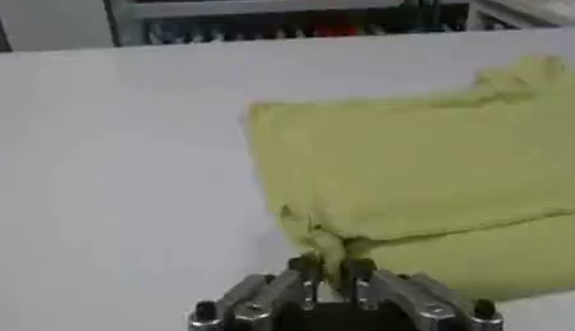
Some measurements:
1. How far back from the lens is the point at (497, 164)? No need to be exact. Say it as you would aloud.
thirty-six centimetres
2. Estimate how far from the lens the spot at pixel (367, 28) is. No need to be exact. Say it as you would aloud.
one hundred fifty-seven centimetres
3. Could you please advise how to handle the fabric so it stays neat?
Grip the edge gently and move it slowly
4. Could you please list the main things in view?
Yellow-green fabric, white surface, metal gripper
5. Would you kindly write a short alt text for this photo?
A robot gripper pinches the edge of a folded yellow-green cloth on a white table.
